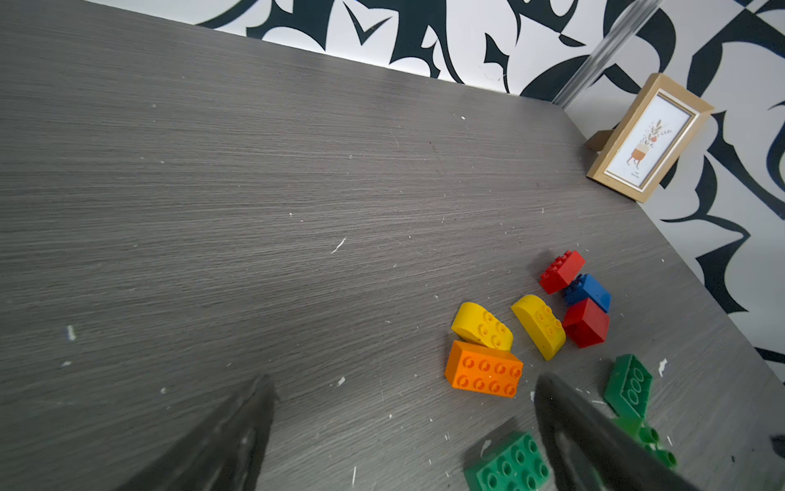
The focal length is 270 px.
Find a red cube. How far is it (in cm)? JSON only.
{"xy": [587, 323], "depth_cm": 30.8}
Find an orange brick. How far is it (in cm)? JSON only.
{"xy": [483, 370], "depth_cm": 23.5}
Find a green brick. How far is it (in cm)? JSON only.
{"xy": [628, 387], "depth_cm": 30.0}
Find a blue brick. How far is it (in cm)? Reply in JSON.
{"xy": [584, 289], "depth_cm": 33.6}
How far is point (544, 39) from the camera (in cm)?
60.9
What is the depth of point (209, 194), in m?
0.26
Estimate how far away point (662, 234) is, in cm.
56.8
